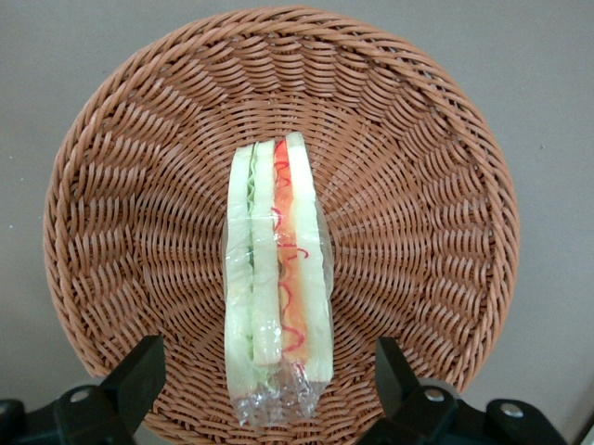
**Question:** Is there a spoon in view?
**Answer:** No, there is no spoon in view.

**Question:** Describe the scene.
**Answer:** A sandwich in clear plastic wrap lies in a round, brown woven basket on a plain grey surface. Its pale bread layers hold green and orange-red fillings with squiggles of red. Two black gripper fingers reach in from the bottom of the view.

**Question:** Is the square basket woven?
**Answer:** The basket is woven, but it is round rather than square.

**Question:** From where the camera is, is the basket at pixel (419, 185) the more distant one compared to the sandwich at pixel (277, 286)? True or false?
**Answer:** true

